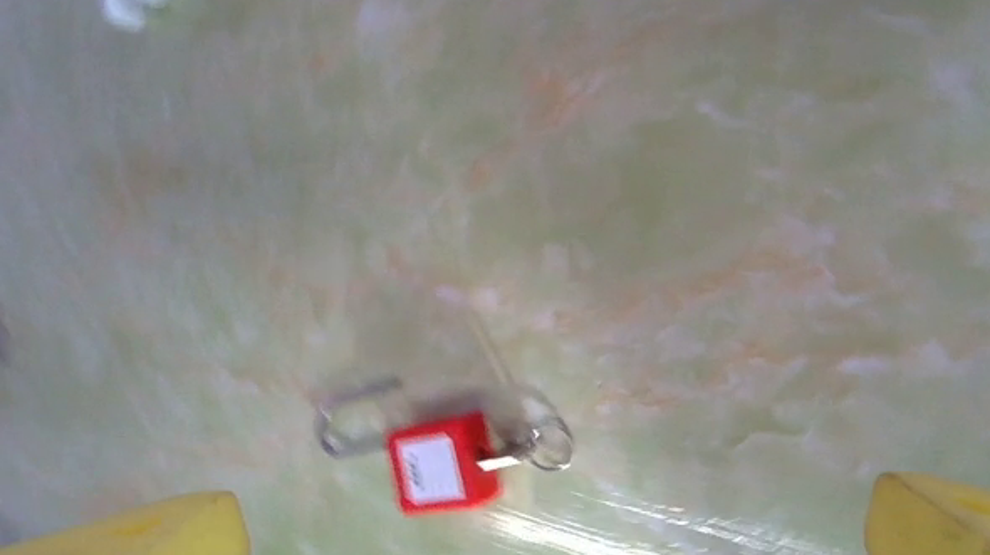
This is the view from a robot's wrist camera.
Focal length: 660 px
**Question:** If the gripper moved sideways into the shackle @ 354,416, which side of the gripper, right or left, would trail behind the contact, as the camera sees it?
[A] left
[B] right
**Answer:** B

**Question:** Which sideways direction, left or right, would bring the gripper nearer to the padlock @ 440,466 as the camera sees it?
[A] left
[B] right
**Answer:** A

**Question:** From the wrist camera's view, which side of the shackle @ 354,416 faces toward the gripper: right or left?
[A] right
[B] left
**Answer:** A

